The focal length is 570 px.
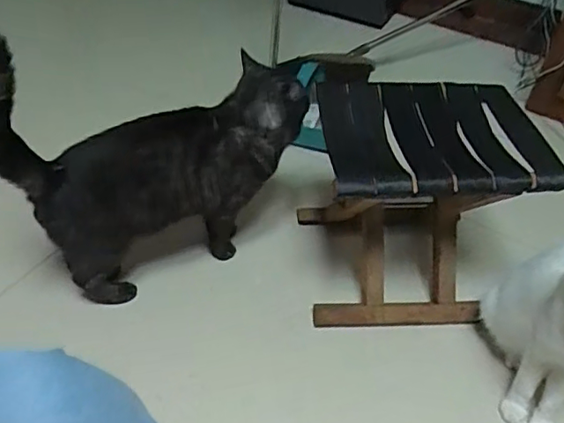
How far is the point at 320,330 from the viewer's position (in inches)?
35.29

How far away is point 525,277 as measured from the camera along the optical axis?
30.74 inches

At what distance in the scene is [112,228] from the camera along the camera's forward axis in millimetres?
771

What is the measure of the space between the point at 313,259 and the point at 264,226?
10.7cm

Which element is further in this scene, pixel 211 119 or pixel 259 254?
pixel 259 254

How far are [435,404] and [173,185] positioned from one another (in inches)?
19.06

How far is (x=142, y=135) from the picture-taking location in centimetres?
74.5

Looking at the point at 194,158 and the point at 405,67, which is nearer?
the point at 194,158

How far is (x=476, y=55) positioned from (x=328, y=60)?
0.405m

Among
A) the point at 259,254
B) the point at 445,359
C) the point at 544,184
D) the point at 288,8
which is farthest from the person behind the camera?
the point at 288,8

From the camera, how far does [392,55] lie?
1384 mm

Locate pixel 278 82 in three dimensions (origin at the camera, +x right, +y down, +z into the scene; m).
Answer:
(-0.004, -0.179, 0.793)

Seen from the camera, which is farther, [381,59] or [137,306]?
[381,59]

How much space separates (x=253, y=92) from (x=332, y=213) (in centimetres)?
29.2

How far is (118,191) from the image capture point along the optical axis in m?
0.760

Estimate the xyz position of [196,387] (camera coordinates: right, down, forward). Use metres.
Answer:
(-0.123, 0.251, 0.814)

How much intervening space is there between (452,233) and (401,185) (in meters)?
0.213

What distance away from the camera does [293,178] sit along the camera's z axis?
1.103m

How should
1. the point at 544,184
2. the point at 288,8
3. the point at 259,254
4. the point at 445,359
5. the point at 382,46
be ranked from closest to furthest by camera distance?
1. the point at 544,184
2. the point at 445,359
3. the point at 259,254
4. the point at 382,46
5. the point at 288,8

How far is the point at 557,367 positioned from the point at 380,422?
0.242 m

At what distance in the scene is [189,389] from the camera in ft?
2.658

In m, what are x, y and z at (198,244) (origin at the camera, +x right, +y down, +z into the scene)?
(-0.135, 0.054, 0.923)

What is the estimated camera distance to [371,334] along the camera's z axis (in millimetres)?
887
